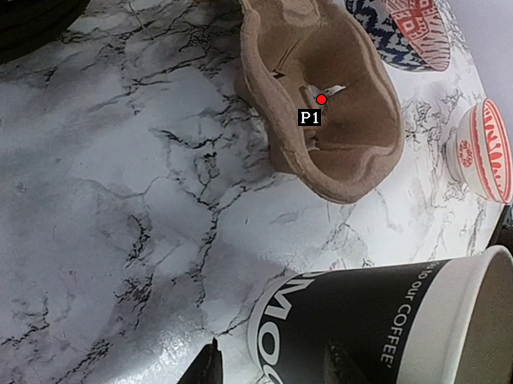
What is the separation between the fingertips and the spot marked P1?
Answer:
6.3 inches
